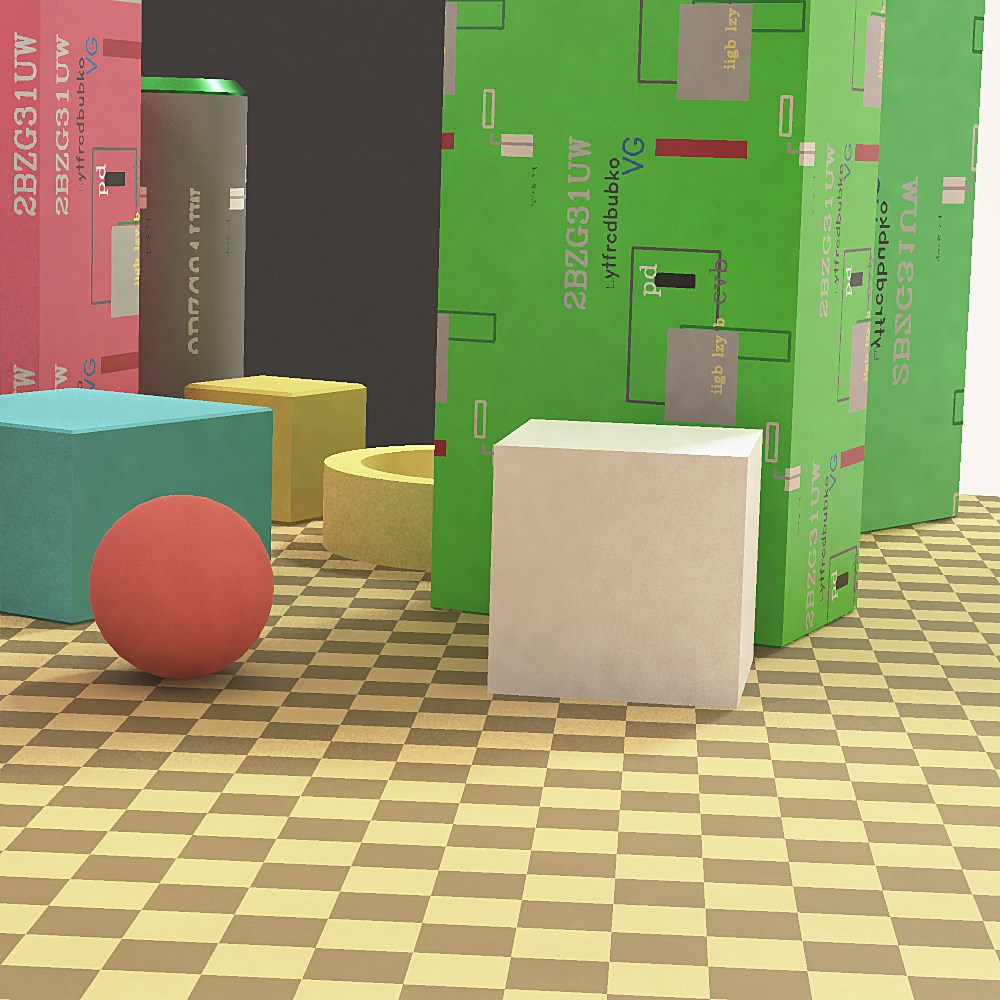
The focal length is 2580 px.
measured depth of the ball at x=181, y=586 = 54.0 centimetres
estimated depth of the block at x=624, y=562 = 54.6 centimetres
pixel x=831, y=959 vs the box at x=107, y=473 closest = pixel x=831, y=959
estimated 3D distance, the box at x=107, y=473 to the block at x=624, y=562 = 14.3 centimetres
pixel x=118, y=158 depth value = 76.2 centimetres
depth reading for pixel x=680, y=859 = 43.1 centimetres
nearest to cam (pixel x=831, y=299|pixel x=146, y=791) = pixel x=146, y=791
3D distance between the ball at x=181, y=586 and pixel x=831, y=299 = 18.2 centimetres
